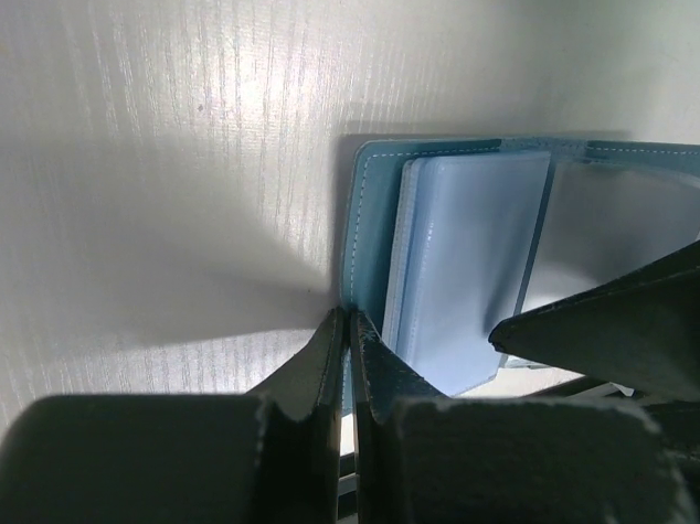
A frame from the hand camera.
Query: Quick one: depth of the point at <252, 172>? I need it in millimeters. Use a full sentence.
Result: The point at <252, 172> sits 119 mm from the camera.
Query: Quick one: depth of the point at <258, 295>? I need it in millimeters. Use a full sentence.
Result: The point at <258, 295> sits 135 mm from the camera.
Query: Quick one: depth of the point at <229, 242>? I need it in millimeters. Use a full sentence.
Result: The point at <229, 242> sits 124 mm from the camera.
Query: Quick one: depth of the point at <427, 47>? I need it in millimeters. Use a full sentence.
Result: The point at <427, 47> sits 129 mm from the camera.
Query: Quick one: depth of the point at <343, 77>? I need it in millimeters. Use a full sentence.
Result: The point at <343, 77> sits 120 mm from the camera.
